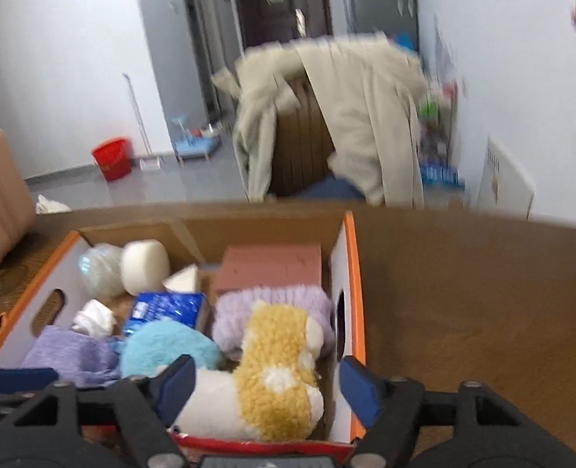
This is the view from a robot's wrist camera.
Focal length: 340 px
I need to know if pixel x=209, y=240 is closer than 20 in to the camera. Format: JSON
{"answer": true}
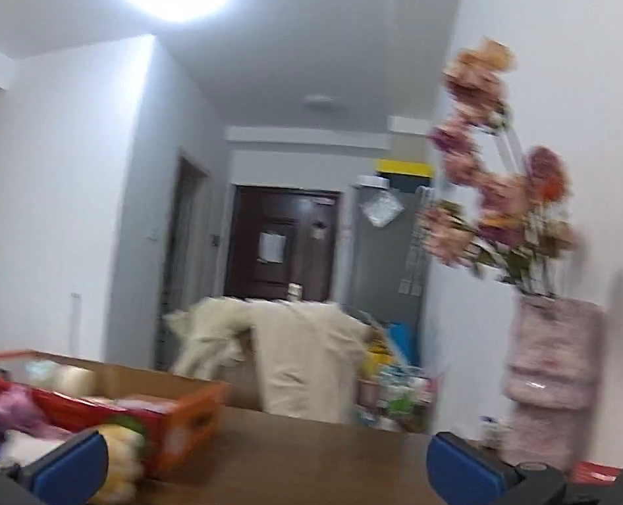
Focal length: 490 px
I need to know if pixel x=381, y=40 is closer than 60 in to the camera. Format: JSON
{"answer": false}
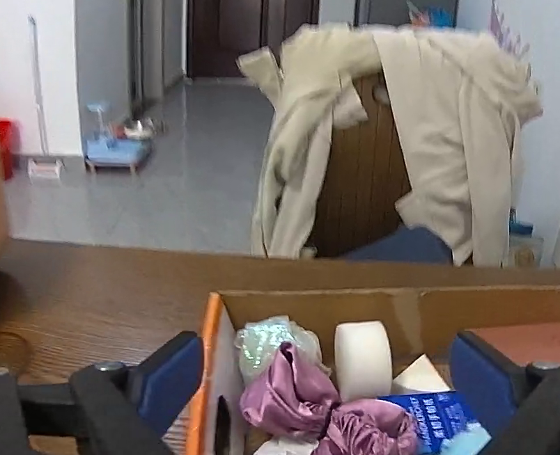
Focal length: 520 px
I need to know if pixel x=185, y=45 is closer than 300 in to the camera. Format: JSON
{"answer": true}
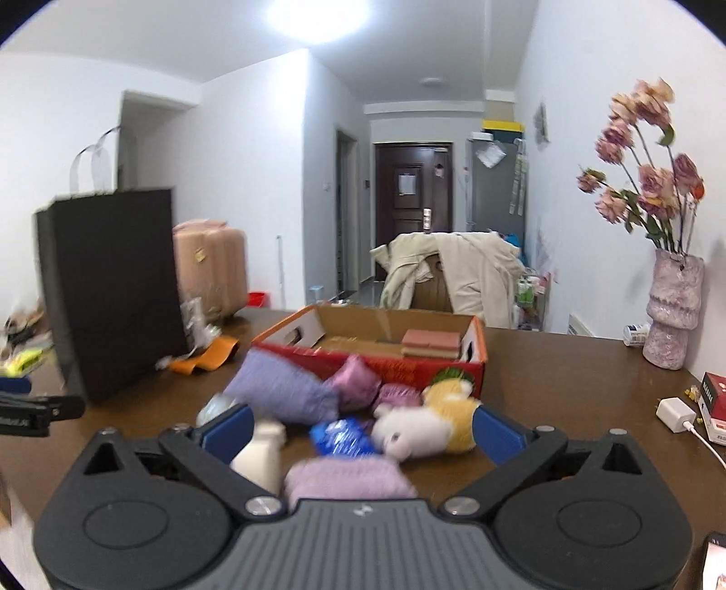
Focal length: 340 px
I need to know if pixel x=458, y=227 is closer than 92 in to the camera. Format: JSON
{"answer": false}
